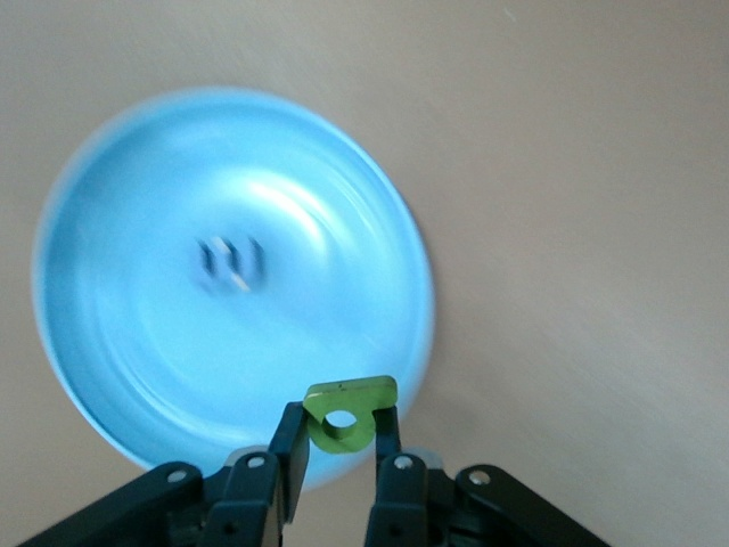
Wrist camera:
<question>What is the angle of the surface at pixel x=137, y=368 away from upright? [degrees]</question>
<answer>73</answer>
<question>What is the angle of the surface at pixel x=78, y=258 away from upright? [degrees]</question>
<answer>53</answer>
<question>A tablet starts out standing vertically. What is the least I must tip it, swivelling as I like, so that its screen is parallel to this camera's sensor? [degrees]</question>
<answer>82</answer>
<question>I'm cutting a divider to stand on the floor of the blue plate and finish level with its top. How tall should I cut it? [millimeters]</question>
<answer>19</answer>
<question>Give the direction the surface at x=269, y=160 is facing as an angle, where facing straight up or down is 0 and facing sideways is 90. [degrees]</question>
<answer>16</answer>
